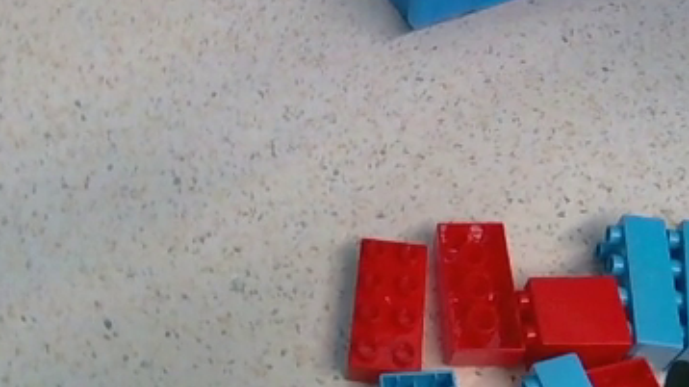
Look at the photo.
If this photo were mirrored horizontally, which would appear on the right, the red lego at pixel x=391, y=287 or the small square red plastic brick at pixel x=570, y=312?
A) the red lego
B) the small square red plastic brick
A) the red lego

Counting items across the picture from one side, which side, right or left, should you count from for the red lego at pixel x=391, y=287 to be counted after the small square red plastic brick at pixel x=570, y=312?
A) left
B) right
B) right

